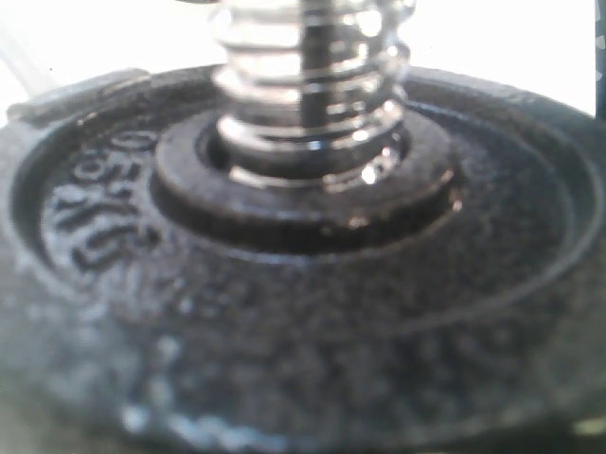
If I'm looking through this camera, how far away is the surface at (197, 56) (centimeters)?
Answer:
About 24.8 centimeters.
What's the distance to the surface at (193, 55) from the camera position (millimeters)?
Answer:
About 247 millimeters.
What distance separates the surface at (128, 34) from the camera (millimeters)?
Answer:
About 237 millimeters.
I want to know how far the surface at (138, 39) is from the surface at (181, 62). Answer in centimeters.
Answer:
About 2.3 centimeters.
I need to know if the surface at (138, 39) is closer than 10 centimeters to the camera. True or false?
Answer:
False.
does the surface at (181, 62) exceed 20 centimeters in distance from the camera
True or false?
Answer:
True.
